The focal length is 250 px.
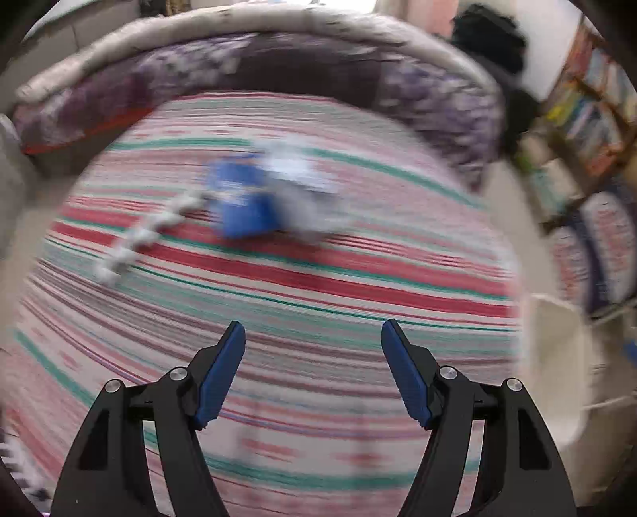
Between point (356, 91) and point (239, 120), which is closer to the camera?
point (239, 120)

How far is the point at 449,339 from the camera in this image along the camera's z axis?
18.7 cm

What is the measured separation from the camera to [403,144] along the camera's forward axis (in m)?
0.311

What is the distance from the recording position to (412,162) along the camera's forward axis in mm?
288

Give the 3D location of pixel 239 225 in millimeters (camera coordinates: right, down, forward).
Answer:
(-60, -31, 193)

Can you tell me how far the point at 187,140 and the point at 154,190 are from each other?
0.085 metres

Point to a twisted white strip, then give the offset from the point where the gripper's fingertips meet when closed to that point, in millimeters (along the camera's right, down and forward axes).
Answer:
[143, 235], offset (-162, -62, 62)

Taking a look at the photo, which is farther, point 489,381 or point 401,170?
point 401,170

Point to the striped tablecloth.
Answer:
(278, 318)

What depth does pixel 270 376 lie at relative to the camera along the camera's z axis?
0.165 m

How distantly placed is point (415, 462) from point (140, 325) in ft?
0.846

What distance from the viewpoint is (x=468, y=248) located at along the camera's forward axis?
235 mm

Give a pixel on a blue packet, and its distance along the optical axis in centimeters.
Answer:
(243,198), 20.4 centimeters

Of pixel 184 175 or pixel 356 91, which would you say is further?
pixel 356 91

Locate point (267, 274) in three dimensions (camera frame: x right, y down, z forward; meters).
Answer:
(-0.038, 0.009, 0.201)

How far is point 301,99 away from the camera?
1.100 ft

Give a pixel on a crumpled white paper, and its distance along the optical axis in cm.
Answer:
(302, 179), 16.9 cm

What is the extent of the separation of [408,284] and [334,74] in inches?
14.24

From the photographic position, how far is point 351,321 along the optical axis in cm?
19.0

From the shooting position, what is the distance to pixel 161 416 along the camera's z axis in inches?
2.01

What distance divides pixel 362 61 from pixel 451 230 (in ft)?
1.067
